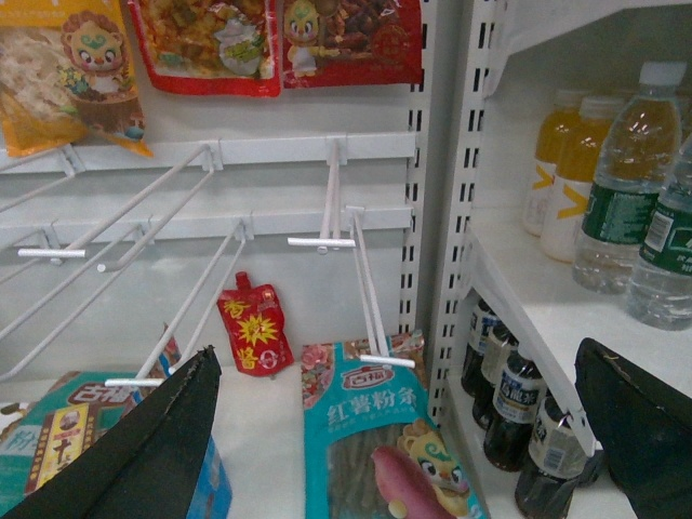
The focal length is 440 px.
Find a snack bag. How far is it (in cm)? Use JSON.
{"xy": [205, 48], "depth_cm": 45.0}
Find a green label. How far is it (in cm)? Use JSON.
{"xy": [619, 215], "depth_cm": 41.5}
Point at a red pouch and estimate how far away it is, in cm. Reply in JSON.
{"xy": [251, 310], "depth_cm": 65.7}
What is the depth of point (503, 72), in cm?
53.3
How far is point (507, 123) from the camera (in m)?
0.565
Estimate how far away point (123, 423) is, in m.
0.075
